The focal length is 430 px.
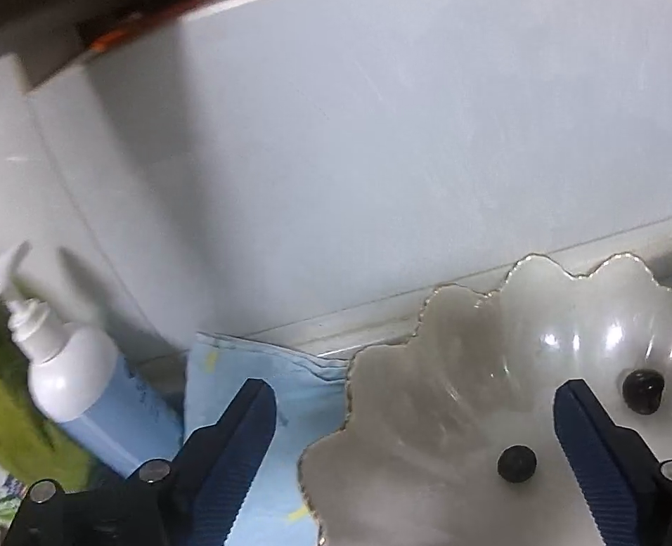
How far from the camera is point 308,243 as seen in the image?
235 millimetres

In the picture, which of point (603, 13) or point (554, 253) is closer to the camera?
point (603, 13)

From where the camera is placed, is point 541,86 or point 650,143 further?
point 650,143

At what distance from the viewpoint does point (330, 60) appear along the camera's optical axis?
0.571ft

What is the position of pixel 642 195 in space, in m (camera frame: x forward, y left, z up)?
(0.237, -0.207, 0.055)

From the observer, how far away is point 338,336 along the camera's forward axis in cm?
27.6

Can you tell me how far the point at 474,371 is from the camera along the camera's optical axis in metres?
0.24

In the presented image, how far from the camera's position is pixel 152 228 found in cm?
21.6

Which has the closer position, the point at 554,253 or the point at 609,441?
the point at 609,441

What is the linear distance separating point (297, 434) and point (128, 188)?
0.585ft

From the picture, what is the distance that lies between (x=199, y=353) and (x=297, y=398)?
0.07 meters

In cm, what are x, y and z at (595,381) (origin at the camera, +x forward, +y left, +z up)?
(22.6, -15.8, -6.9)

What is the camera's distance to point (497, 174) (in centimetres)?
22.0

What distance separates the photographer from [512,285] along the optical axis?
24.7 cm

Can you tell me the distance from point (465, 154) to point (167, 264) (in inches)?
6.81

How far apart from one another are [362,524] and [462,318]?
0.426 feet

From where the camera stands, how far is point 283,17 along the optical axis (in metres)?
0.16
